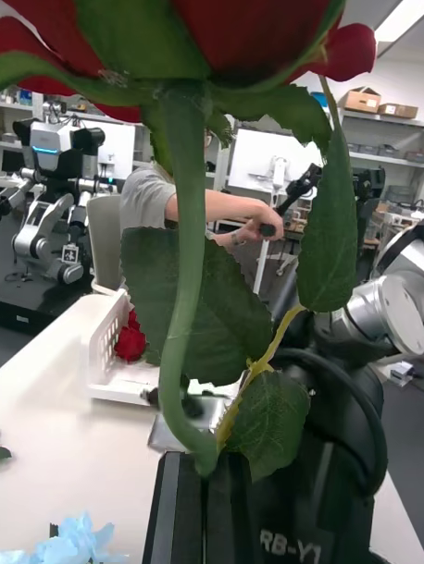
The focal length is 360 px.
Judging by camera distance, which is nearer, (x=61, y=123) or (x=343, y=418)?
(x=343, y=418)

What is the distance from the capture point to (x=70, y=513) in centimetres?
45.4

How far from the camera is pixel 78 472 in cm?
51.1

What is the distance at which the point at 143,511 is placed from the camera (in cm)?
47.1

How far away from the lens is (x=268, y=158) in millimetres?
2798

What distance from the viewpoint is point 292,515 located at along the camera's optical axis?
167mm

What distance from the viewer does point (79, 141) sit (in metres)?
2.063

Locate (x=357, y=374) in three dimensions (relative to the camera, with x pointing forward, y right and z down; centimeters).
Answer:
(23.7, 9.5, 6.1)

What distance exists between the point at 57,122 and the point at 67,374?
1898 mm

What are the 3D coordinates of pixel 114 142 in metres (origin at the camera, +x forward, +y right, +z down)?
(2.908, -0.788, -1.128)

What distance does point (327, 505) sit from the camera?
0.170 m

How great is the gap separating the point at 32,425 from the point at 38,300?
1830 mm

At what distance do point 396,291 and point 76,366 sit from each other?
0.648 m

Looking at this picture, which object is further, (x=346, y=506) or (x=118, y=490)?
(x=118, y=490)

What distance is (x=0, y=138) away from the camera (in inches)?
230.36

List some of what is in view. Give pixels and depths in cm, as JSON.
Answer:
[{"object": "red rose", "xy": [129, 341], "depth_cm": 75.4}]

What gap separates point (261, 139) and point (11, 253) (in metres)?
2.550

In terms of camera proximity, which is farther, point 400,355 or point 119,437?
point 119,437
